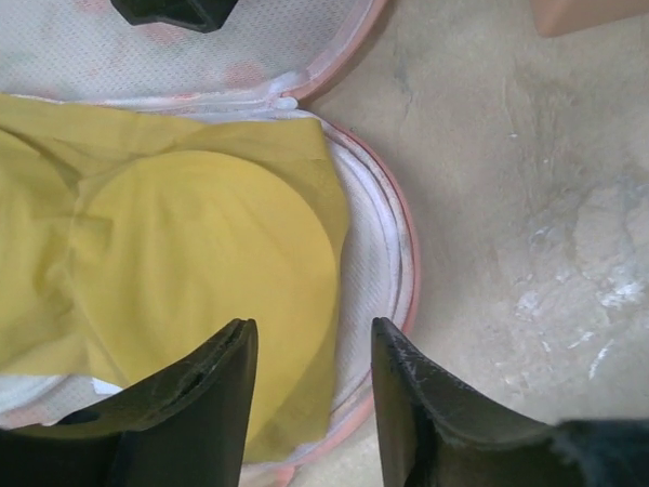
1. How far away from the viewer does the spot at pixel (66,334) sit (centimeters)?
The distance from the camera to the spot at pixel (66,334) is 23.7 centimeters.
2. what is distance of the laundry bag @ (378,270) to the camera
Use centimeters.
The distance from the camera to the laundry bag @ (378,270) is 20.7 centimeters.
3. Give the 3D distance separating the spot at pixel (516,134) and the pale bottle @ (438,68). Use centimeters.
This image doesn't seem to have a pale bottle in it.
